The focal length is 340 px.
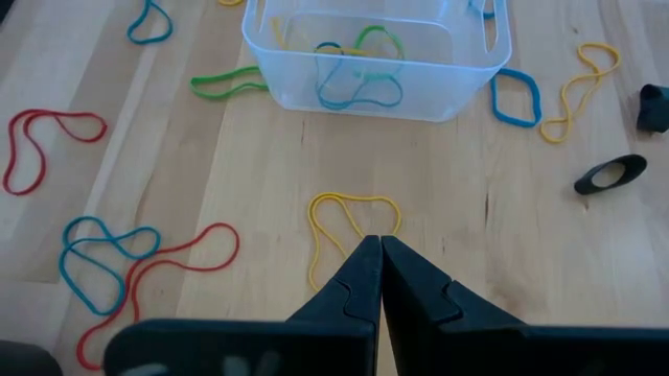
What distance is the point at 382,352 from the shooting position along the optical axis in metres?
0.243

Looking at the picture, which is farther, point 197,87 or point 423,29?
point 423,29

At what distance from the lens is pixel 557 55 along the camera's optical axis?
13.52 inches

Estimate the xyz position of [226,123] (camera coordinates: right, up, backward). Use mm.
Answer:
(-100, 62, -304)

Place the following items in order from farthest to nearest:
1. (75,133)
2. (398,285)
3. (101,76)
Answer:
(101,76) > (75,133) > (398,285)

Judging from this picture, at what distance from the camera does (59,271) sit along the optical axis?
0.255 metres

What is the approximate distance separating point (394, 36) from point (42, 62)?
0.342 metres

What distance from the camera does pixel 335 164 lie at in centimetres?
29.4

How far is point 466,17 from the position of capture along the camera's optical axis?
0.358 m

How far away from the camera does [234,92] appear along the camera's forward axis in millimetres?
315

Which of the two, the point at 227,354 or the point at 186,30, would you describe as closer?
the point at 227,354

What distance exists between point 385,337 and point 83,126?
0.313 metres

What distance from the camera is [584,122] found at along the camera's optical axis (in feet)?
1.040

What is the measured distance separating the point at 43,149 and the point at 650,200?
20.81 inches

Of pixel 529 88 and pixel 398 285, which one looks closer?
pixel 398 285

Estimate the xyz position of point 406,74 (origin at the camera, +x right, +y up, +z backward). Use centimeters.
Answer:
(5.0, 8.5, -24.4)

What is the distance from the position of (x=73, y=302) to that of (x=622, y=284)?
0.422m

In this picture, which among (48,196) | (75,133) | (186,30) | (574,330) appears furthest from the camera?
(186,30)

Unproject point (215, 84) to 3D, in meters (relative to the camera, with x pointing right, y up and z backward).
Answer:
(-0.115, 0.102, -0.318)

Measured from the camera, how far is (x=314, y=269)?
0.861 ft

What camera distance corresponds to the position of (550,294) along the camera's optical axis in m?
0.261

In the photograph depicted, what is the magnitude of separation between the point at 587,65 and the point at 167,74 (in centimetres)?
41.7

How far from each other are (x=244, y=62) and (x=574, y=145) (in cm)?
32.0
